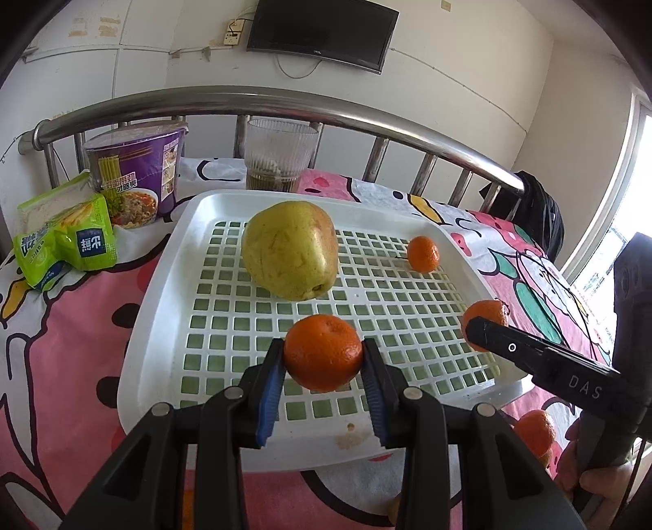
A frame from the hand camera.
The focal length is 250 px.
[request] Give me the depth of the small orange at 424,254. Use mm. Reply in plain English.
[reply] From where the picture was taken, the small orange at 424,254 is about 238 millimeters away.
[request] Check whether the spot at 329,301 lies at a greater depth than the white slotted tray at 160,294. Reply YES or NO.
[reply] YES
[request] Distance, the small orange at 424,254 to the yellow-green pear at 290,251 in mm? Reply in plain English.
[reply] A straight line from the small orange at 424,254 to the yellow-green pear at 290,251 would be 150 millimeters long.
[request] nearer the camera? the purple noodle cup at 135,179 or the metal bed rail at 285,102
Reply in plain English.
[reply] Measured from the camera, the closer of the purple noodle cup at 135,179 and the metal bed rail at 285,102 is the purple noodle cup.
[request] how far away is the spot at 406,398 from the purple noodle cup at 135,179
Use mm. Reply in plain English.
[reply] A straight line from the purple noodle cup at 135,179 to the spot at 406,398 would be 278 millimeters long.
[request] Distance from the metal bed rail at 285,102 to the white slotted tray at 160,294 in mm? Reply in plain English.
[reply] The 3D distance between the white slotted tray at 160,294 and the metal bed rail at 285,102 comes to 409 millimeters.
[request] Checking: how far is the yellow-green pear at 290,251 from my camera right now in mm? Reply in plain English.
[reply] The yellow-green pear at 290,251 is at a depth of 152 millimeters.
